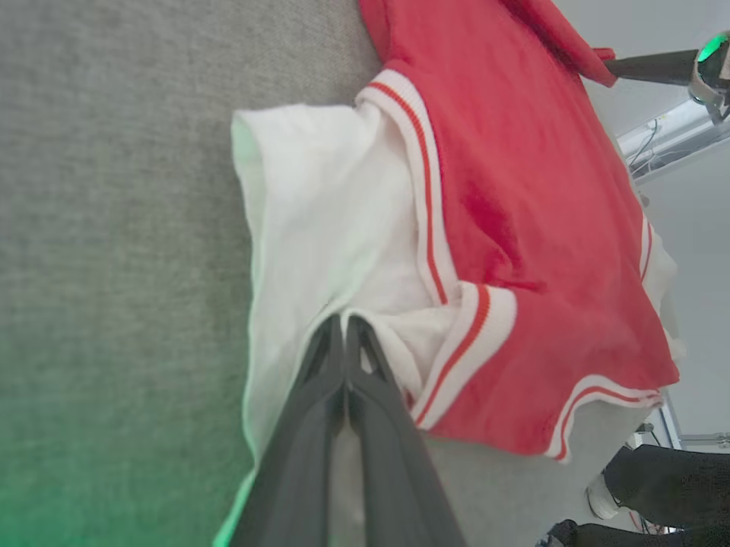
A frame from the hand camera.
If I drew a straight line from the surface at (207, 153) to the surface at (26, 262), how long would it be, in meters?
0.045
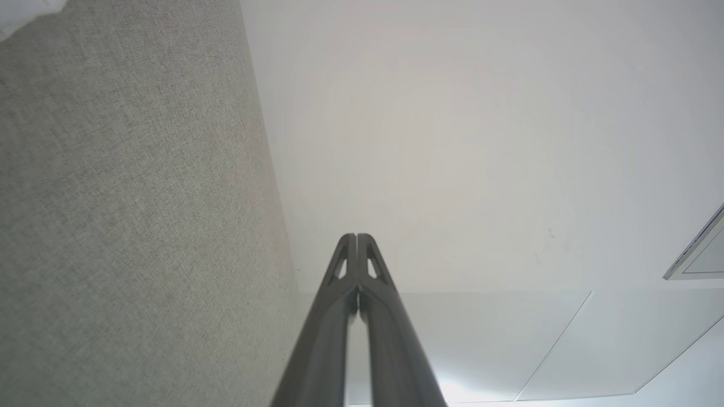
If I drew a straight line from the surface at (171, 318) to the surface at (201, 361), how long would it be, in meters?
0.058
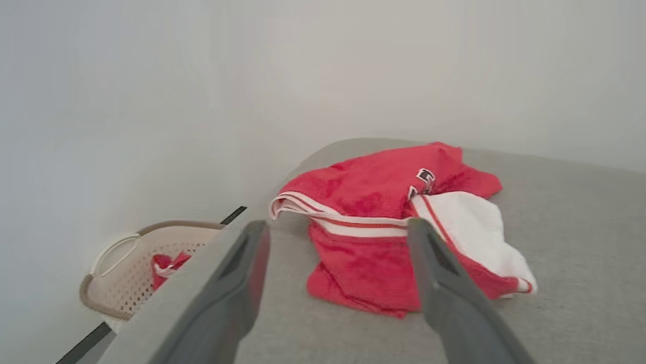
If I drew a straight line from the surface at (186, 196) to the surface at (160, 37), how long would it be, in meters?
0.363
